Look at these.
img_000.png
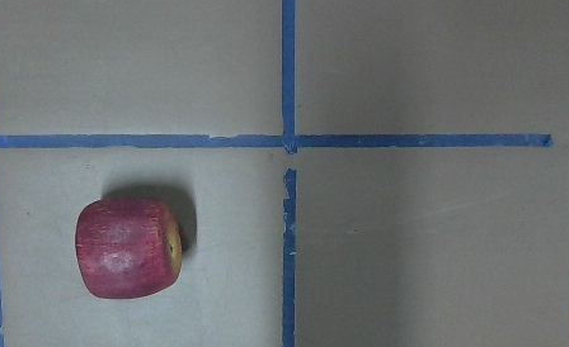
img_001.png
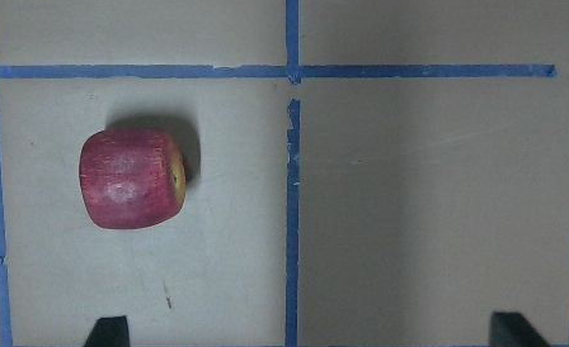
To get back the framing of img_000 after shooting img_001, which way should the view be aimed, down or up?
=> up
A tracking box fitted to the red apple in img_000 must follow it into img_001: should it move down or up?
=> up
